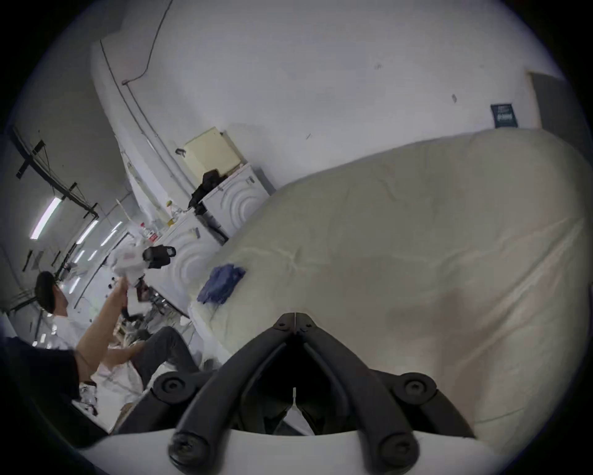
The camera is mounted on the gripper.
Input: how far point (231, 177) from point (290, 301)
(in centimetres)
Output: 122.3
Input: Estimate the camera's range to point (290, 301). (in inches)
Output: 16.2
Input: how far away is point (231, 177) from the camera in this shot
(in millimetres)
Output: 1313
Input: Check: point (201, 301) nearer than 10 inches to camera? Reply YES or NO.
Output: NO
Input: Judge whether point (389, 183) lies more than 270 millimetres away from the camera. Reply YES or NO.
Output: YES
